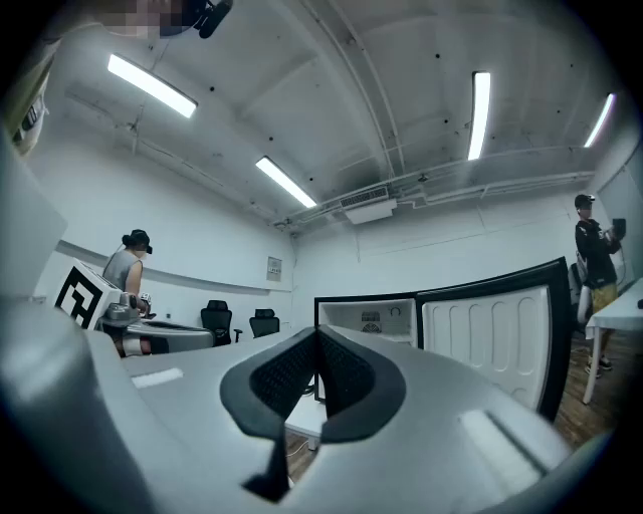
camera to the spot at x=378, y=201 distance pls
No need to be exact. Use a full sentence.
The spot at x=378, y=201 is at a depth of 256 cm.
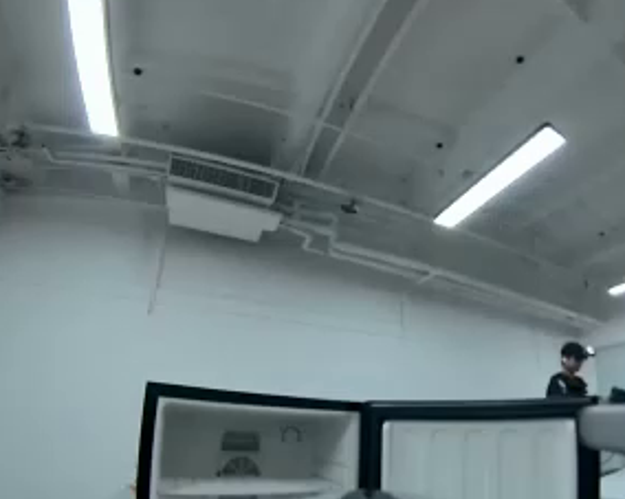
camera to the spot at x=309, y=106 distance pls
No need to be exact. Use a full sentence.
The spot at x=309, y=106 is at a depth of 267 cm.
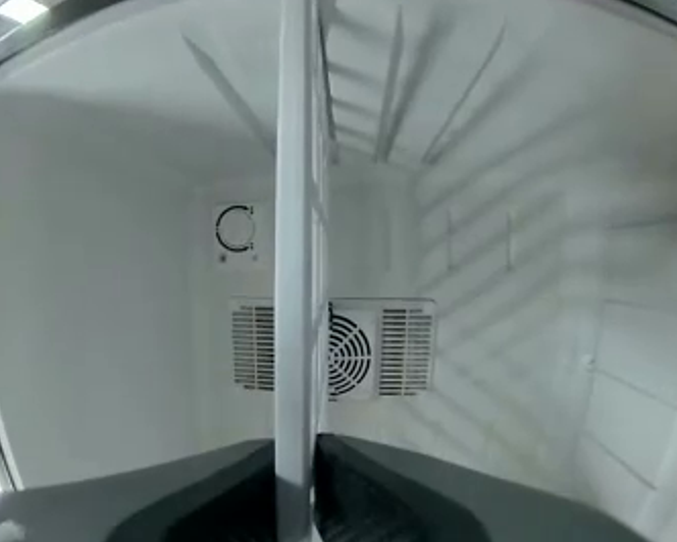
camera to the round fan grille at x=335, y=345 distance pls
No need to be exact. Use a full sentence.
The round fan grille at x=335, y=345 is at a depth of 29 cm.
